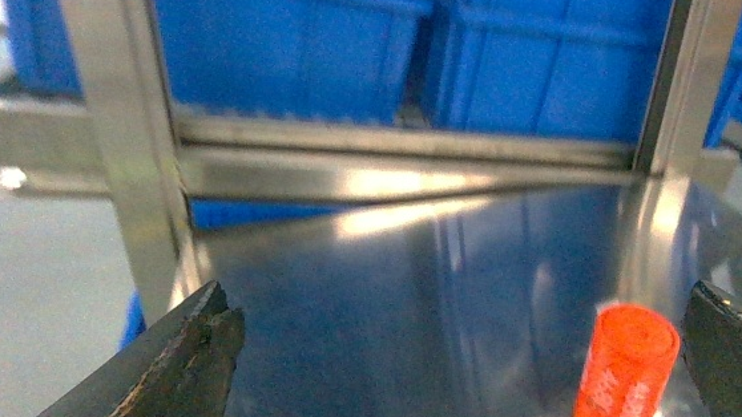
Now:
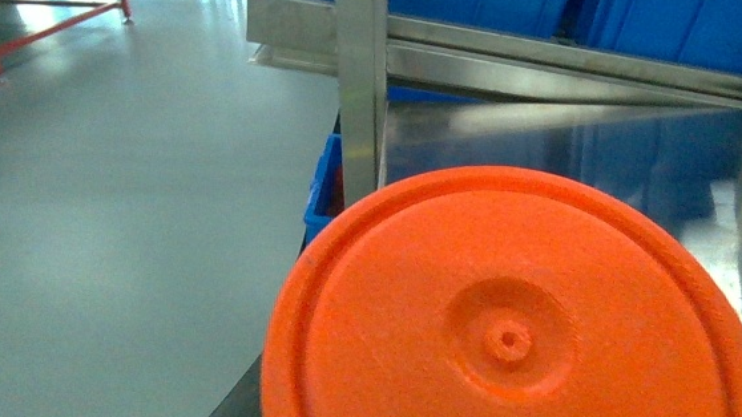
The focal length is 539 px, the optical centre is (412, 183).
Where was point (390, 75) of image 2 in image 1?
[190, 194]
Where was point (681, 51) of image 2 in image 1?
[537, 122]
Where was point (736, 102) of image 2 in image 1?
[600, 173]
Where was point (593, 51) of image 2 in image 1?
[442, 134]
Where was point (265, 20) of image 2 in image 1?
out of view
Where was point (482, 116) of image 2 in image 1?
[314, 236]
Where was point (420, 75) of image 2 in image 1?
[231, 189]
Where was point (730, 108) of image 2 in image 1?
[596, 184]
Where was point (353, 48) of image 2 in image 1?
[129, 169]
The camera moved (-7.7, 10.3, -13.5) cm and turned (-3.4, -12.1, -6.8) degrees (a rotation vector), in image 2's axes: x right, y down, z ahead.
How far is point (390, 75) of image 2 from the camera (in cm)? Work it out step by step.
Match in image 1: (190, 194)
Lens distortion: small
Corrected for the turn = (190, 194) rotated by (3.4, 12.1, 6.8) degrees = (316, 144)
Disparity in x = 316 - 390 = -74 px
Pixels from centre = 316 - 412 = -96 px
Depth = (focal length × move right - pixels from centre × move ahead) / disparity = (539 × (-7.7) - (-96) × (-13.5)) / (-74) = (-4150.3 - 1296) / (-74) = -5446.3 / (-74) = 73.6 cm
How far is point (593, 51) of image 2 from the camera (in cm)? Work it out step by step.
Match in image 1: (442, 134)
Lens distortion: small
Corrected for the turn = (442, 134) rotated by (3.4, 12.1, 6.8) degrees = (568, 110)
Disparity in y = 110 - 51 = 59 px
Pixels from centre = 110 - 183 = -73 px
Depth = (focal length × move down - pixels from centre × move ahead) / disparity = (539 × 10.3 - (-73) × (-13.5)) / 59 = (5551.7 - 985.5) / 59 = 4566.2 / 59 = 77.4 cm
